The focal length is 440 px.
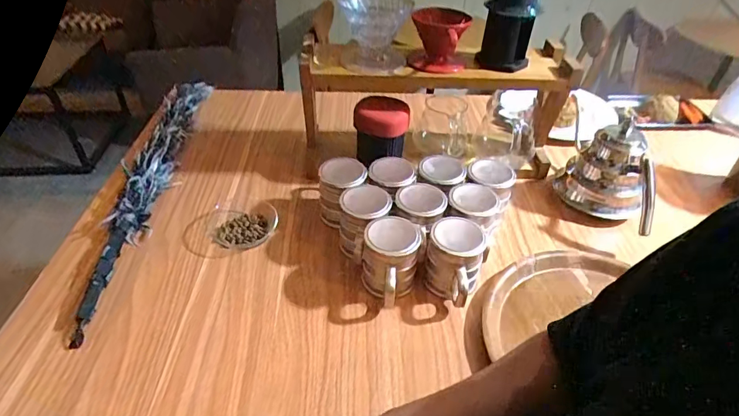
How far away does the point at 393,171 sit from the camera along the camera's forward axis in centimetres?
67.2

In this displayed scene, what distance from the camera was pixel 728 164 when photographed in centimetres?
97.4

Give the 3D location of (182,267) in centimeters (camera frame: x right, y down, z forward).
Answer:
(-26.7, 8.5, 62.4)

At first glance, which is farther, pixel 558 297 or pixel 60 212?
pixel 60 212

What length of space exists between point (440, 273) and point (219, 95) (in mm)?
655

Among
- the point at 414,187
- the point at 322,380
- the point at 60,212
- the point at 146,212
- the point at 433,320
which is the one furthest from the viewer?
the point at 60,212

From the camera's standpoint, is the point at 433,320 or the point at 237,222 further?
the point at 237,222

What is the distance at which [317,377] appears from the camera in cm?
50.4

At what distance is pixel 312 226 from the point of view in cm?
69.1

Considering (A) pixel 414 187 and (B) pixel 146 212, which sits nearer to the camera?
(A) pixel 414 187

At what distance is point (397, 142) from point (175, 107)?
1.553 feet

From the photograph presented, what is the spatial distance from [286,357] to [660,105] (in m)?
0.951

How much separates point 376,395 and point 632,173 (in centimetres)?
49.6

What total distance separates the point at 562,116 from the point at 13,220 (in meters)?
2.221

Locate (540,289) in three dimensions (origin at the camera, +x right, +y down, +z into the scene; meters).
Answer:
(0.232, 0.111, 0.595)

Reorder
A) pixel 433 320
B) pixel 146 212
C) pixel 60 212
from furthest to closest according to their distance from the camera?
pixel 60 212
pixel 146 212
pixel 433 320

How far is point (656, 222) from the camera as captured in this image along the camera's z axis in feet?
2.273

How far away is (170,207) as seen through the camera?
705mm

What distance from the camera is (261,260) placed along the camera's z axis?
0.633 metres

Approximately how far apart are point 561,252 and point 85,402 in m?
0.624

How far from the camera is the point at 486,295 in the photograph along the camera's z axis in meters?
0.584

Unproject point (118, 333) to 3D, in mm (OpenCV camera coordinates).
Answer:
(-305, 153, 533)

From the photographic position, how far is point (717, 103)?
2.986 ft
